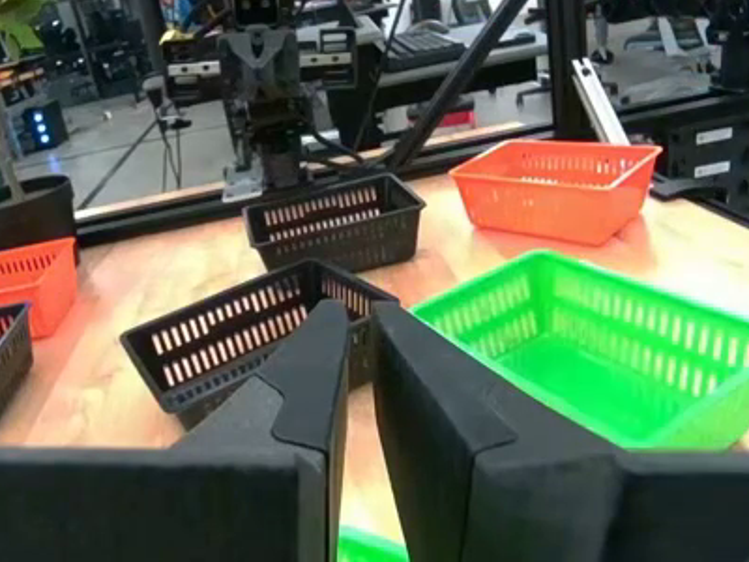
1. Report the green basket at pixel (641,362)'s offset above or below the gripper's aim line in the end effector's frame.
0.133 m down
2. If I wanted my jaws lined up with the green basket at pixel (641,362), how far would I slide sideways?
0.185 m right
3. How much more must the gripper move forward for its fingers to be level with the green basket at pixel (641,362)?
0.202 m
